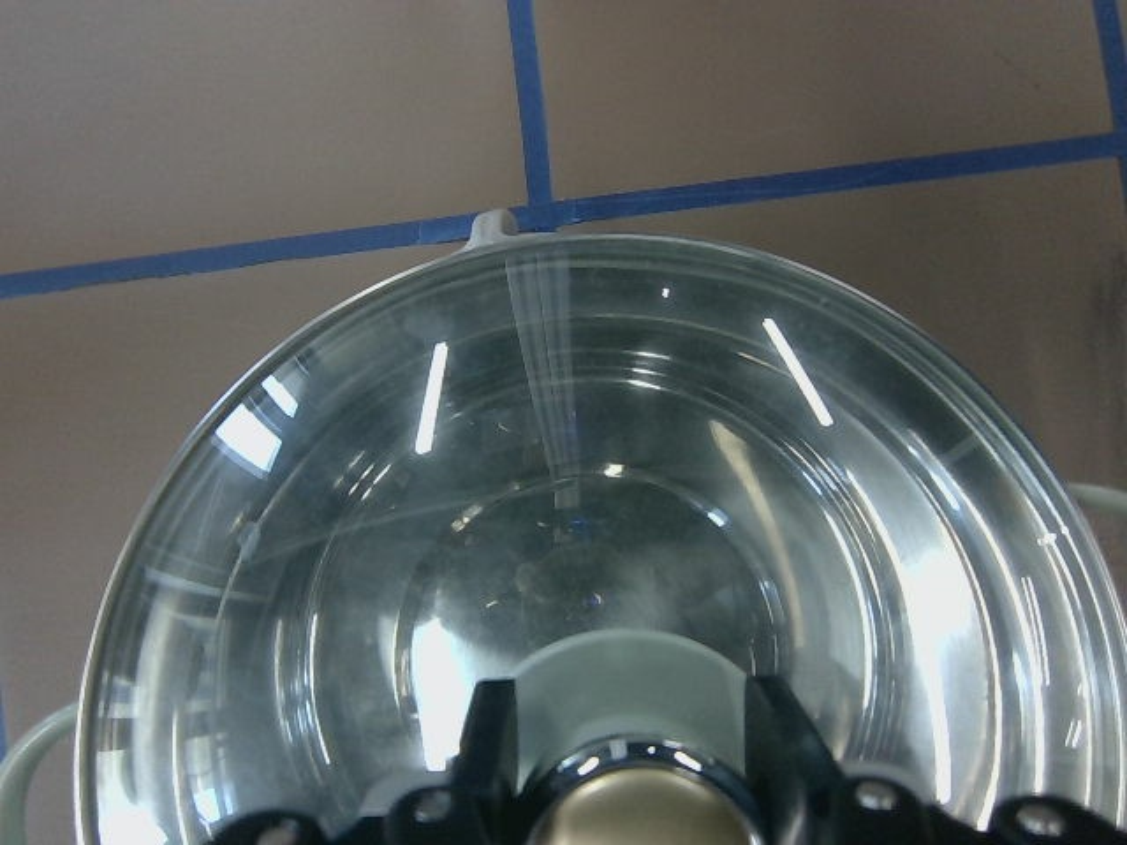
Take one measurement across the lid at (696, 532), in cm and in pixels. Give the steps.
Actual span ~ 21.7 cm
Endpoints: (127, 546), (1083, 523)
Apparent span = sqrt((1083 - 127)**2 + (546 - 523)**2) = 956 px
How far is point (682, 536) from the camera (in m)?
0.276
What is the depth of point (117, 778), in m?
0.183
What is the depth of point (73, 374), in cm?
32.3
